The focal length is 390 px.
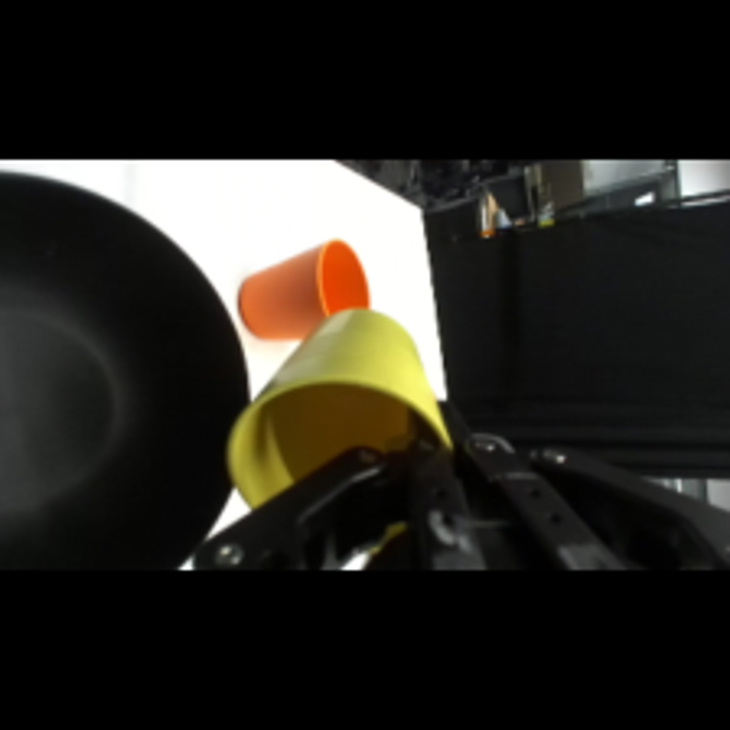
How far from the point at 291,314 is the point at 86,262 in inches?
5.17

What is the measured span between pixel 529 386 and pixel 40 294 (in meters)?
1.694

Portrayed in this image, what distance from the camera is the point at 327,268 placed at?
336 millimetres

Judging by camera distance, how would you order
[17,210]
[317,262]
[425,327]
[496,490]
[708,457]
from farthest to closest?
[708,457] > [425,327] > [317,262] > [17,210] > [496,490]

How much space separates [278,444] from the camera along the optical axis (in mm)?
165

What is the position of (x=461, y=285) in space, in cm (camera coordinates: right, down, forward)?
(42.4, -38.1, 176.4)

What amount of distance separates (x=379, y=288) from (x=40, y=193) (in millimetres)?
428

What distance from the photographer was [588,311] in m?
1.565

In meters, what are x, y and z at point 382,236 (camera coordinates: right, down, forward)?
(0.024, -0.197, 0.579)

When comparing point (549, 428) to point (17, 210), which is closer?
point (17, 210)

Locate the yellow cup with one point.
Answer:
[334,415]

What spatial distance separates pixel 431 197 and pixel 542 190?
3.638ft

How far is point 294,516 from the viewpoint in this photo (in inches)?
3.55

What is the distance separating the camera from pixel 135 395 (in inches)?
8.86

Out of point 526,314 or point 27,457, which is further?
point 526,314

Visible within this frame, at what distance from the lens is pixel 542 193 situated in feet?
13.060

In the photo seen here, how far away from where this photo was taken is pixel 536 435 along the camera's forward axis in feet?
5.404

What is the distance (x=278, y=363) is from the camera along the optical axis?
0.350 metres
